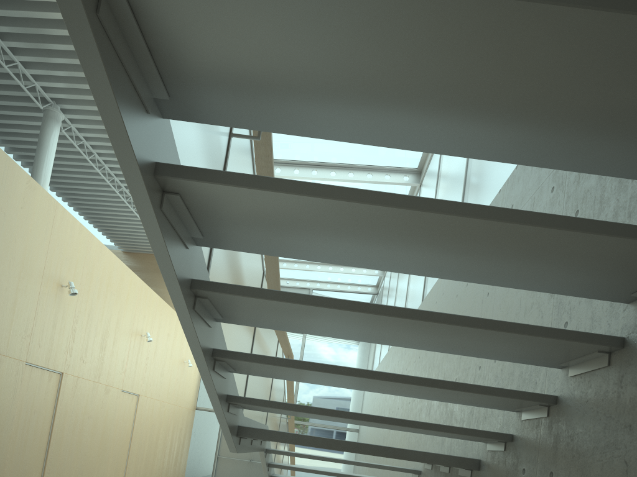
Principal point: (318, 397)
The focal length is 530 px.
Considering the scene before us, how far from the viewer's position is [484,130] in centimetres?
125

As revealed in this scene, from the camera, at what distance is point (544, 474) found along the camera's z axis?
231 cm

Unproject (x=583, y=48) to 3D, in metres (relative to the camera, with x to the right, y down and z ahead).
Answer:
(0.49, -0.64, 0.98)

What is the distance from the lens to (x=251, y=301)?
1.89m

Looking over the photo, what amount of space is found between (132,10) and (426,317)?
1.19 metres

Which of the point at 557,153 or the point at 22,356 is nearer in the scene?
the point at 557,153

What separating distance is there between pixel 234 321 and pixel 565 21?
1.59m

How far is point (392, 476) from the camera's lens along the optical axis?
6956 millimetres

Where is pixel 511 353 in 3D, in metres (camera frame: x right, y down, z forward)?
(0.78, -0.17, 2.13)

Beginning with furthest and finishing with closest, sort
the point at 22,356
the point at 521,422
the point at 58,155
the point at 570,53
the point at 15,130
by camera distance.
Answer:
the point at 58,155 → the point at 15,130 → the point at 22,356 → the point at 521,422 → the point at 570,53

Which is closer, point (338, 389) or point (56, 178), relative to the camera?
point (56, 178)

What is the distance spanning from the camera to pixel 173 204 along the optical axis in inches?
59.8

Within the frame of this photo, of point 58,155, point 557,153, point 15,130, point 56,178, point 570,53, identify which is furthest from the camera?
point 56,178

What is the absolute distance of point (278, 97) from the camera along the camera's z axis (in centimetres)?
124

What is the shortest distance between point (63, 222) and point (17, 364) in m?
1.98

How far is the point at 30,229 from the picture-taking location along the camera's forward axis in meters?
6.17

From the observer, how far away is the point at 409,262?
5.67 ft

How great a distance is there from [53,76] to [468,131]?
675 centimetres

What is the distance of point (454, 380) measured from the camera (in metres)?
4.24

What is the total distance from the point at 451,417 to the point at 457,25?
3391 mm

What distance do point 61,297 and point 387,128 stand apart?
6.82 metres

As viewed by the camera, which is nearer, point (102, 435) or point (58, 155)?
point (58, 155)

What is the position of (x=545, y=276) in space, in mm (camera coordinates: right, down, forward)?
(723, -383, 1686)
